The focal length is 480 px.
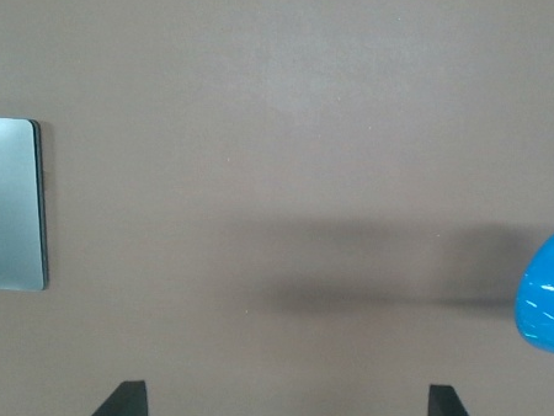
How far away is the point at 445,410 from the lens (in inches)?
4.89

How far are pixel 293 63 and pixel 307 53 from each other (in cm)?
1.9

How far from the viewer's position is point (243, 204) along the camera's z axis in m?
0.58

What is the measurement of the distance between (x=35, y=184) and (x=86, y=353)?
227mm

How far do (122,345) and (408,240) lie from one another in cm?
39.0

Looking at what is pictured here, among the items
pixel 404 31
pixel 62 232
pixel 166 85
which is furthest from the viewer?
pixel 62 232

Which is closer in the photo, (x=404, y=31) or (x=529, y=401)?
(x=404, y=31)

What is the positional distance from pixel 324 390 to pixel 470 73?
1.413 feet

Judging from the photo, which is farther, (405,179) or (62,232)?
(62,232)

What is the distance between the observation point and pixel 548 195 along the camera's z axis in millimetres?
534

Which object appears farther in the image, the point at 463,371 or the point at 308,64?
the point at 463,371

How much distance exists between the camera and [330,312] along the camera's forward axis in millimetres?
591

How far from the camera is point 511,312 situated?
1.843 ft

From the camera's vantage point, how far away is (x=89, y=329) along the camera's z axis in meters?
0.63

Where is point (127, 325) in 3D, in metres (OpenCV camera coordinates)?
(-0.190, 0.151, 0.627)

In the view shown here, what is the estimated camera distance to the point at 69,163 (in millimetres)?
600

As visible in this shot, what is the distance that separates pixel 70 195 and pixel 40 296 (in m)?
0.14

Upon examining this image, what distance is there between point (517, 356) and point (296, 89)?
0.43 meters

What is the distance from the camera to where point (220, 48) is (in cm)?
55.6

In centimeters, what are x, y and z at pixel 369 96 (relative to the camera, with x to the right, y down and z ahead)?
(10.7, -12.8, 54.3)

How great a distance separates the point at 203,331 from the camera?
0.62m

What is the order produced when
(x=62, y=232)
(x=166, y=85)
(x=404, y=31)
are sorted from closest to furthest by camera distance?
(x=404, y=31), (x=166, y=85), (x=62, y=232)

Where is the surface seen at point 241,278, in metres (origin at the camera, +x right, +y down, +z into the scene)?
(-0.043, 0.088, 0.598)
